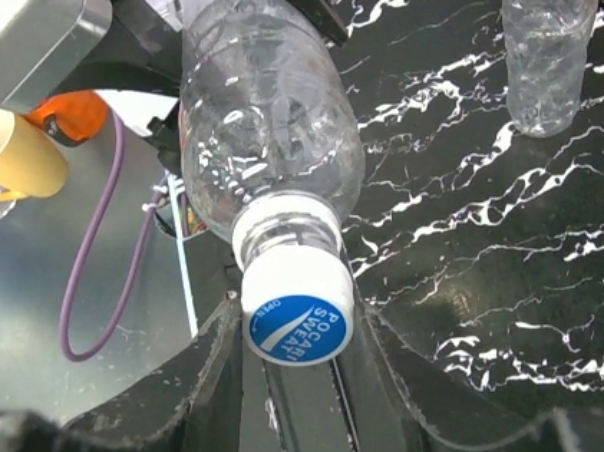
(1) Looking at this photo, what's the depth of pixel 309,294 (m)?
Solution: Maybe 0.132 m.
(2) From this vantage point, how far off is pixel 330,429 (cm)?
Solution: The camera is 47.6 cm from pixel 330,429.
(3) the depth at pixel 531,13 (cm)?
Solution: Roughly 38.6 cm.
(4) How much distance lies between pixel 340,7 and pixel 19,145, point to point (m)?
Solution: That's roughly 0.398 m.
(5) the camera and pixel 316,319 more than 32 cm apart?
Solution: no
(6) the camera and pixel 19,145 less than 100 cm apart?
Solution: yes
